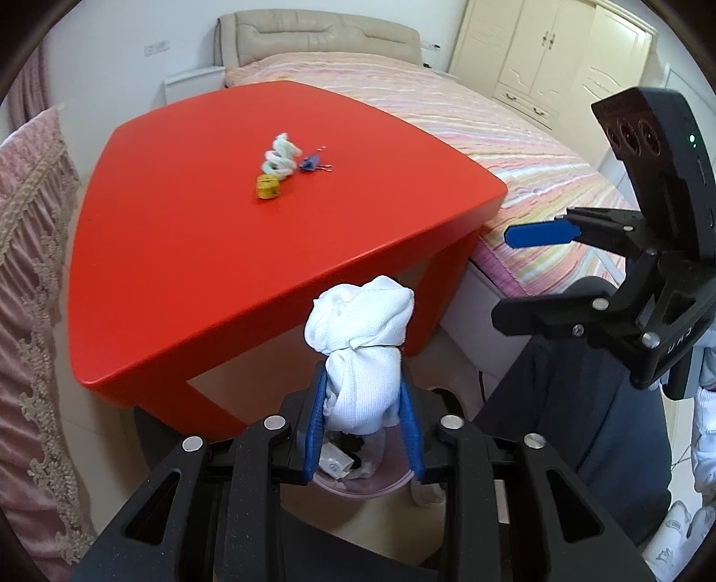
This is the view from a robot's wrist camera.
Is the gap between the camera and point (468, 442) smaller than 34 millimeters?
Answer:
No
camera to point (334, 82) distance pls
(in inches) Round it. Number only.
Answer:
34
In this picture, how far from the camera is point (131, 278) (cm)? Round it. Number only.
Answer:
15
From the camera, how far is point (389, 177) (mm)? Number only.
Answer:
273
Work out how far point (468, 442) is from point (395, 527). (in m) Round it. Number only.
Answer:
0.57
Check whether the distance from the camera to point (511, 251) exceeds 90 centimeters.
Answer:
No
